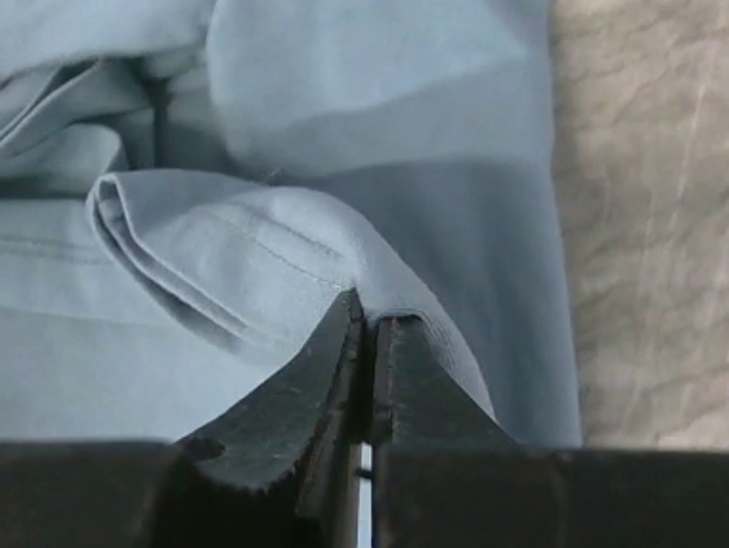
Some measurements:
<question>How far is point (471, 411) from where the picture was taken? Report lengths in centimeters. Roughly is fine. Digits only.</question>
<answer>9</answer>
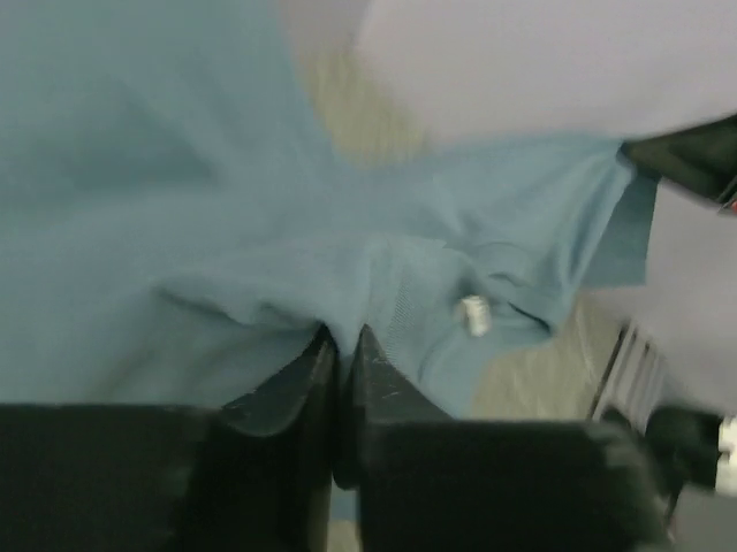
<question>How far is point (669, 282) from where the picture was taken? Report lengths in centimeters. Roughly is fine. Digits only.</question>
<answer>71</answer>
